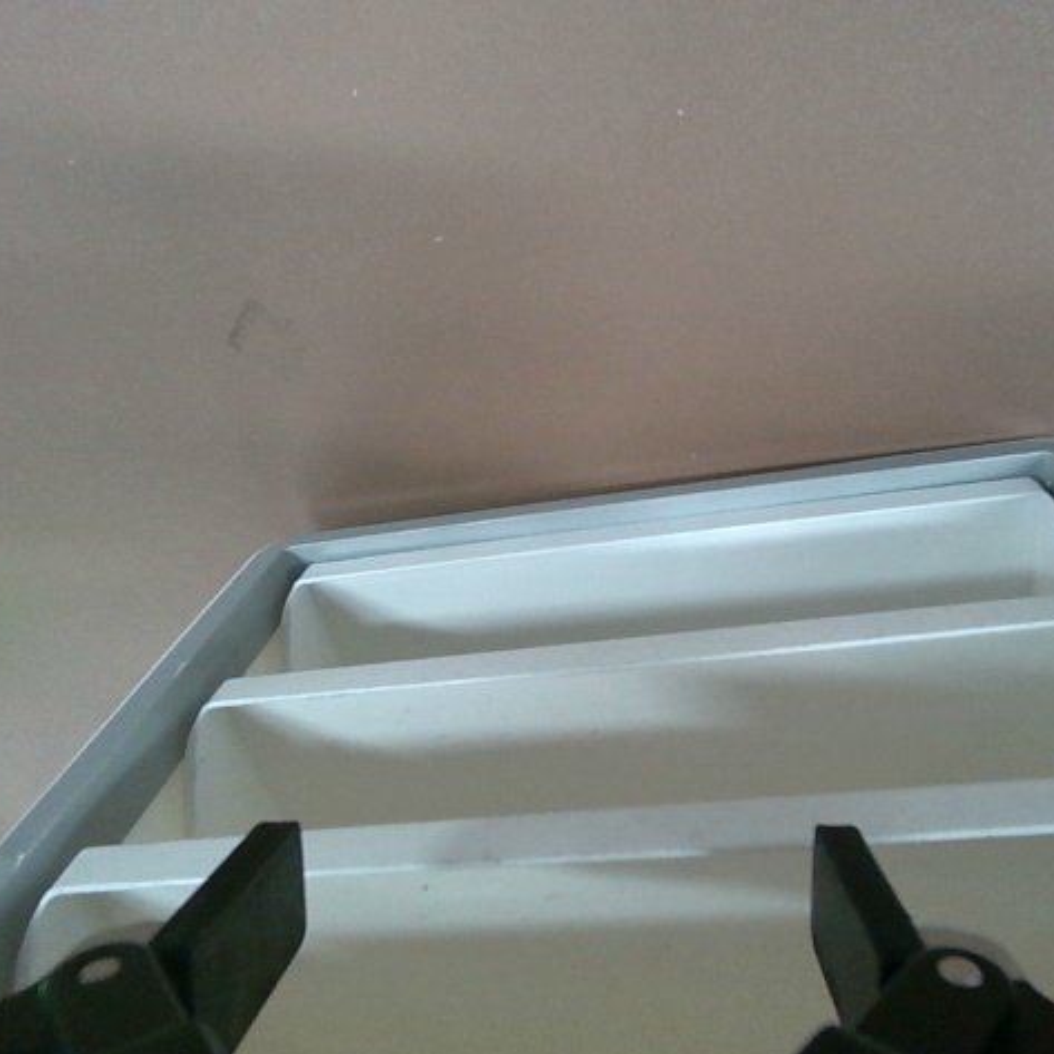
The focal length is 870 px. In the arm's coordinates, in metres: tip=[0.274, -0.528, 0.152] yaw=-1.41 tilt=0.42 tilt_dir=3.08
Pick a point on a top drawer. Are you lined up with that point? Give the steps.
Top drawer: pixel (676, 892)
Where the gripper would land: (562, 850)
Gap right in the image ≈ 0.023 m
Gap up in the image ≈ -0.009 m
Image right, in the arm's axes = (cos(yaw), sin(yaw)) = (cos(-1.41), sin(-1.41)) = (0.160, -0.987)
Image up, in the arm's axes = (-sin(yaw), cos(yaw)) = (0.987, 0.160)
Move = gap right * image right + gap up * image up = 0.023 * (0.160, -0.987) + (-0.009) * (0.987, 0.160) = (-0.005, -0.024) m
Goal = tip + move = (0.274, -0.528) + (-0.005, -0.024) = (0.269, -0.552) m
Length of the move = sqrt((-0.005)^2 + (-0.024)^2) = 0.025 m
Lined up (within 0.02 m)? 0.025 >= 0.02, so no
